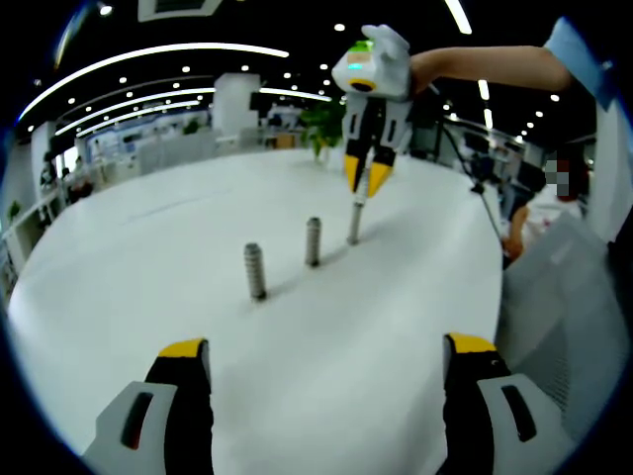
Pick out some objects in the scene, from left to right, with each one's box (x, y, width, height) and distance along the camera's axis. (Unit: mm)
green potted plant: [183, 119, 17, 16]; 2139 mm
green potted plant: [301, 101, 44, 61]; 622 mm

